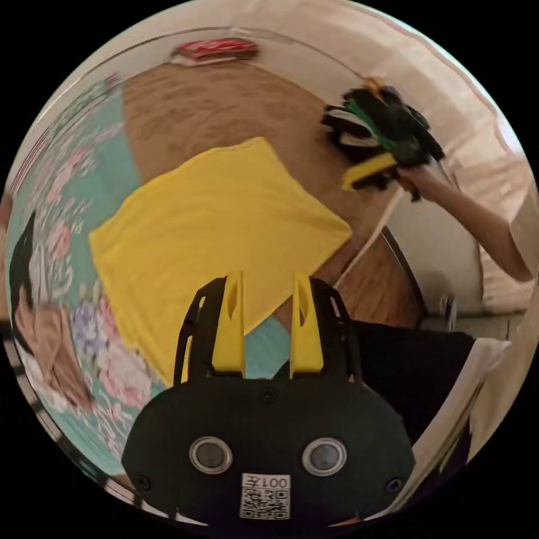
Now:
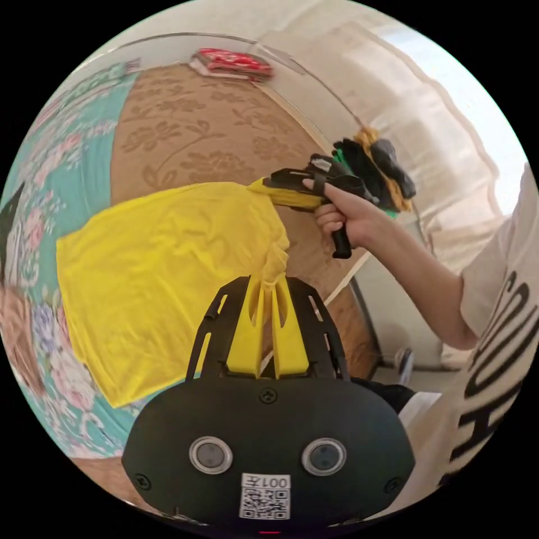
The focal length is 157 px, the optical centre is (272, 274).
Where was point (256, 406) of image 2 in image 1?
on the gripper
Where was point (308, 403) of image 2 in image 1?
on the gripper
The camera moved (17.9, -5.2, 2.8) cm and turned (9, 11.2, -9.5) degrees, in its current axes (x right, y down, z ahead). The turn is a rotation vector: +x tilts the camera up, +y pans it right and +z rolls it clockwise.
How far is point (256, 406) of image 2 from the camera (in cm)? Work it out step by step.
Match in image 1: it moves with the camera, so can't triangulate
Depth ≈ 4.3 cm
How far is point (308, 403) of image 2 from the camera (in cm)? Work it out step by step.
Match in image 1: it moves with the camera, so can't triangulate
Depth ≈ 4.3 cm
